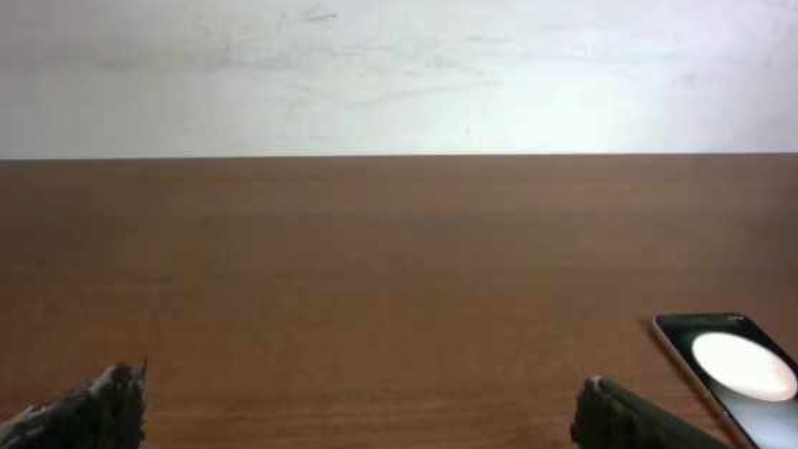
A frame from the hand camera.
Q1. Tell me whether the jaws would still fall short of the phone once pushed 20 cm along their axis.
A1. nope

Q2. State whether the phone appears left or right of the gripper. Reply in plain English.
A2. In the photo, the phone is found to the right of the gripper.

